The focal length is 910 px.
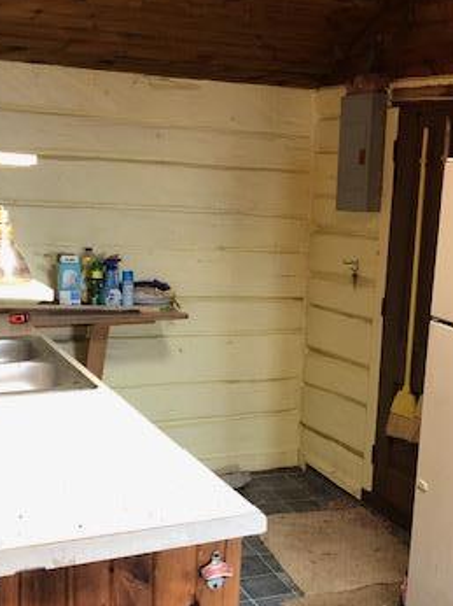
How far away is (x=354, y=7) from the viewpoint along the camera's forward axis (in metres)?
4.08

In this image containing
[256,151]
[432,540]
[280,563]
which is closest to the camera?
[432,540]

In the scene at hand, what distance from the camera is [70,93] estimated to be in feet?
13.9

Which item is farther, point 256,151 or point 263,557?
point 256,151

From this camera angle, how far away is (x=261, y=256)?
15.6ft

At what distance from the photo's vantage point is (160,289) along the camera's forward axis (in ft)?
14.7

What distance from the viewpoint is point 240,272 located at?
471 centimetres

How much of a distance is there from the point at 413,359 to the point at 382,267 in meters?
0.48

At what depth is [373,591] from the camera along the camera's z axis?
11.6 feet

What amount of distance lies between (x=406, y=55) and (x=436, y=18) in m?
0.25

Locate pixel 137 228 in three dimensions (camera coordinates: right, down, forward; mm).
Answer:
(-434, -361, 4459)

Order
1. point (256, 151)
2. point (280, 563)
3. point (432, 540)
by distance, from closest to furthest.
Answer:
point (432, 540)
point (280, 563)
point (256, 151)

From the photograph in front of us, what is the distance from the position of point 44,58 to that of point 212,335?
1.57 m

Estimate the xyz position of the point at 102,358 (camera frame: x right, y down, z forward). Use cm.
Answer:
(-58, 26, 428)

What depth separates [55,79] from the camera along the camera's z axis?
13.8 ft

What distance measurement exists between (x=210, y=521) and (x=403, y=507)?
2573 mm

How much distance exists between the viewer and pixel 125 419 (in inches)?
96.3

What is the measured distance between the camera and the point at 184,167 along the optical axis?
4.51m

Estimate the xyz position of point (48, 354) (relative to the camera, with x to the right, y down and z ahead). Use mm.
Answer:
(-629, 183, 3215)

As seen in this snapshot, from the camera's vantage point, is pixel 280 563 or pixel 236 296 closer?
pixel 280 563

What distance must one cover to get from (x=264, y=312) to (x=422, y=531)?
2.18 m

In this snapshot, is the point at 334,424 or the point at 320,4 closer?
the point at 320,4

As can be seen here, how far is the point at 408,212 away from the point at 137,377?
61.8 inches
